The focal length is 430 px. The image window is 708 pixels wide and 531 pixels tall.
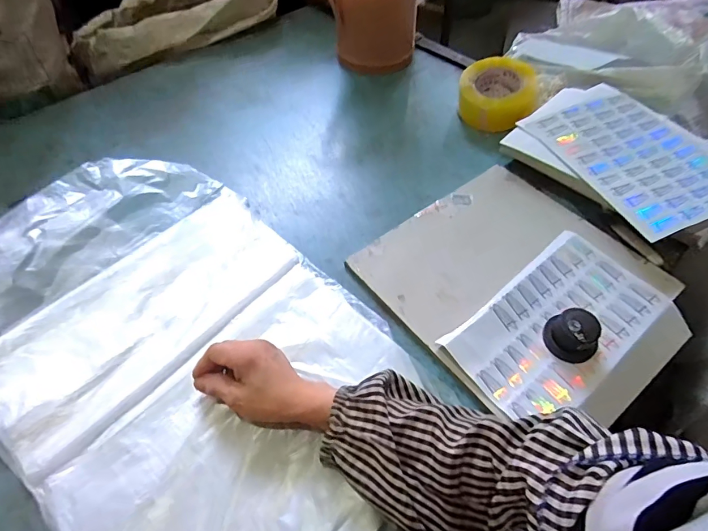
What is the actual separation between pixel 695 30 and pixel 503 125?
845 millimetres

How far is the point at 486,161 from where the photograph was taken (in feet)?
2.174

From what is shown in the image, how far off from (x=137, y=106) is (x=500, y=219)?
2.094ft

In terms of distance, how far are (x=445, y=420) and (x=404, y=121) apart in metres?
0.509

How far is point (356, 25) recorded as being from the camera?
0.749m

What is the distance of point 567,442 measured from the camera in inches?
12.15

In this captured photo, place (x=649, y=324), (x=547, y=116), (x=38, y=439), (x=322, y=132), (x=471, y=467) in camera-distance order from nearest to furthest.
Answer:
(x=471, y=467) < (x=38, y=439) < (x=649, y=324) < (x=547, y=116) < (x=322, y=132)

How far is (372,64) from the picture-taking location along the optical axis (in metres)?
0.794

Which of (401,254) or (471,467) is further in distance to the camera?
(401,254)

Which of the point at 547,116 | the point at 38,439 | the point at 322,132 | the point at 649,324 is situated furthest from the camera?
the point at 322,132

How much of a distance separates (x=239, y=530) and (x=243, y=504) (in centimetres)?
2.0

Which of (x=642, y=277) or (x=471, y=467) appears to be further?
(x=642, y=277)

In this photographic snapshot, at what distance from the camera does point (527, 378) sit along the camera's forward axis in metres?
0.455

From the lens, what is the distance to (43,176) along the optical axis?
67.0cm

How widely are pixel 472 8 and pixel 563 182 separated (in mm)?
1855

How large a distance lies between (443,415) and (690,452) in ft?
0.594

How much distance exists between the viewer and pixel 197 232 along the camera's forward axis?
22.79 inches

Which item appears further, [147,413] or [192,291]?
[192,291]

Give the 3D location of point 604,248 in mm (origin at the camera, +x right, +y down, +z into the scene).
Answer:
(321, -22, 548)

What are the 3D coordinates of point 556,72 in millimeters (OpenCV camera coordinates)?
(343, -328, 724)

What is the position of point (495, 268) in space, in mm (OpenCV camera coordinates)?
(179, 3, 545)

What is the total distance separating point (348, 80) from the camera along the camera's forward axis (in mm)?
802

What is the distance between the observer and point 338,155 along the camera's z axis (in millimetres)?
690
